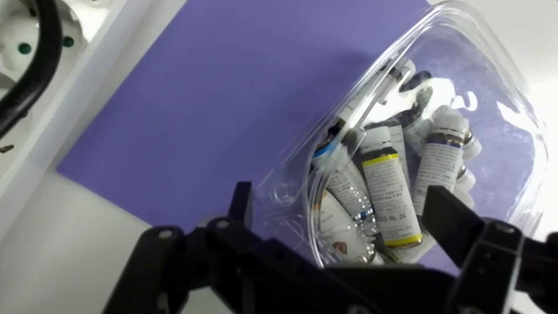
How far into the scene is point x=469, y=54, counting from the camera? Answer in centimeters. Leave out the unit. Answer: 27.8
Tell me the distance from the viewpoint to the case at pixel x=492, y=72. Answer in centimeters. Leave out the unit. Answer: 28.5
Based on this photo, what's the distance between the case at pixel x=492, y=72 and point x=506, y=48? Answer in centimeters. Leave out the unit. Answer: 3.3
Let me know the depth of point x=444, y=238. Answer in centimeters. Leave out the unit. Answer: 14.1
